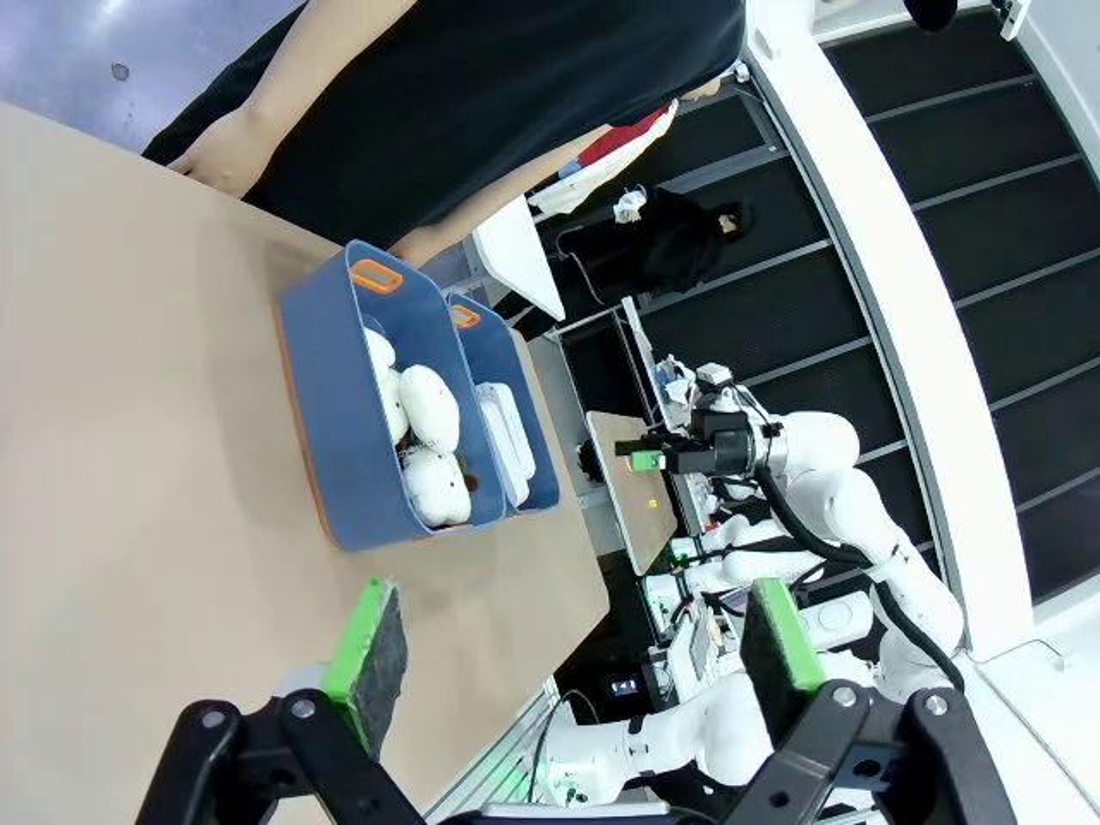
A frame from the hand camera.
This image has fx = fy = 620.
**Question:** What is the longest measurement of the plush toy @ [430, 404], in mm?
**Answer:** 95 mm

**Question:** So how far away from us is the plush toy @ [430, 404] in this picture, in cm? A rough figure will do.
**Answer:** 61 cm

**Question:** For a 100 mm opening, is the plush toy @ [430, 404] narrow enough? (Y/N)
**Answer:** Y

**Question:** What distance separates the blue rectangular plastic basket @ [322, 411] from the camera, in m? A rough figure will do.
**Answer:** 0.51 m

